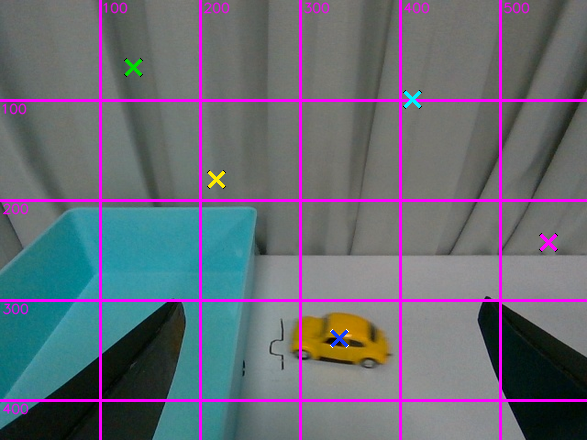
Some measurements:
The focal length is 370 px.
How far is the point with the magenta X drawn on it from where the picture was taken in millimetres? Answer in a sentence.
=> From the viewpoint of this photo, the point with the magenta X drawn on it is 550mm away.
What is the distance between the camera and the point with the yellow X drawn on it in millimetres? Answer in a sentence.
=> Seen from the camera, the point with the yellow X drawn on it lies at a depth of 475mm.
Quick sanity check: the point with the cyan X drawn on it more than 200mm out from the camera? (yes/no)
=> yes
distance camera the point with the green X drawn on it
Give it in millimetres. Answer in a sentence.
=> From the viewpoint of this photo, the point with the green X drawn on it is 413mm away.
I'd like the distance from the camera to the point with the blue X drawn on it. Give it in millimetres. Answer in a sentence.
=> The distance from the camera to the point with the blue X drawn on it is 386mm.
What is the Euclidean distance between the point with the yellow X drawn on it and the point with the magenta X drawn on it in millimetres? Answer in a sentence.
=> From the point with the yellow X drawn on it to the point with the magenta X drawn on it it is 498mm.
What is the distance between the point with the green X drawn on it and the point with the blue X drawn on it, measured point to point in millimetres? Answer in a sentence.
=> As the crow flies, the point with the green X drawn on it to the point with the blue X drawn on it is 379mm.
